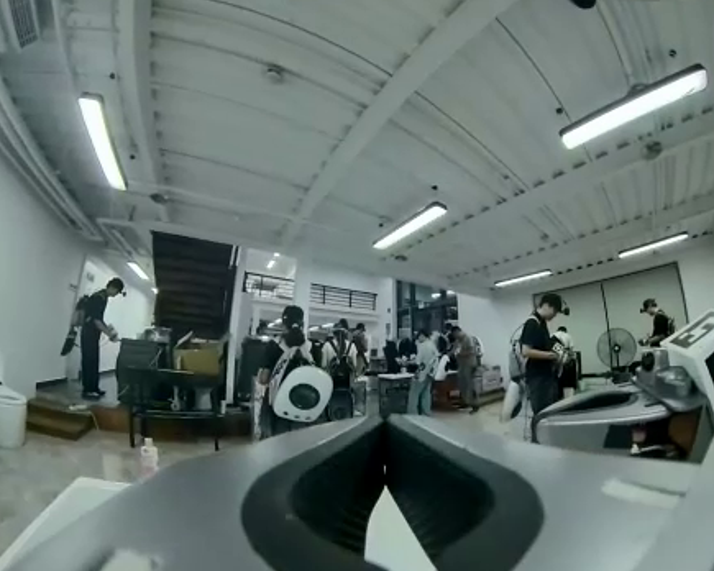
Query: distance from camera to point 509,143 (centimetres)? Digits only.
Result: 179.9
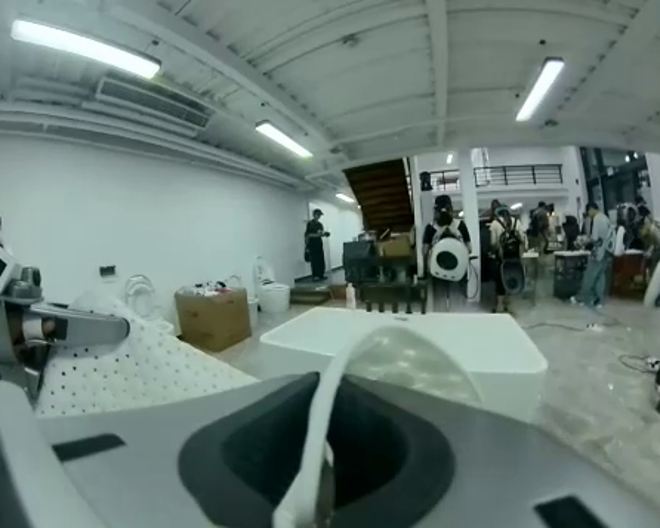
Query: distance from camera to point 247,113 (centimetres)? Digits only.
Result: 249.9
